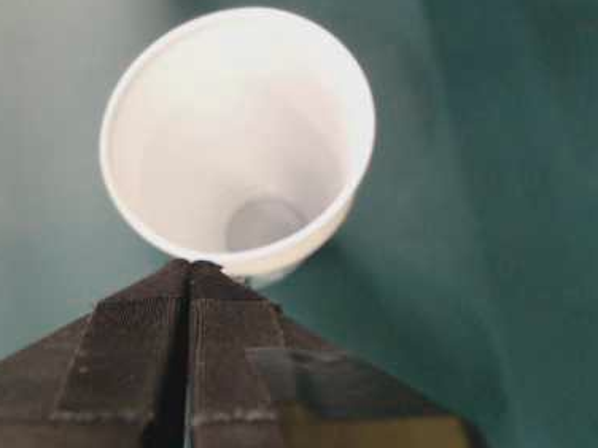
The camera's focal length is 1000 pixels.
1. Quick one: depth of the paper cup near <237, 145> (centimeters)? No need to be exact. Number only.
34
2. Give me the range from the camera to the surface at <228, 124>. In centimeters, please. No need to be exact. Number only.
33
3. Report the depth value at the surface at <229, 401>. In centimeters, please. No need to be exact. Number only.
8
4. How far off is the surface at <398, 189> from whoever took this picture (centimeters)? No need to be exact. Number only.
35
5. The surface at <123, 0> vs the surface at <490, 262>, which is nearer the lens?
surface at <490, 262>
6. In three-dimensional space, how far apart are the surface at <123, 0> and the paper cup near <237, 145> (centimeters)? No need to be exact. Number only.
10
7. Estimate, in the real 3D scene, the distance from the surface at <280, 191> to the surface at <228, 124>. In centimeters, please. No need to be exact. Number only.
4
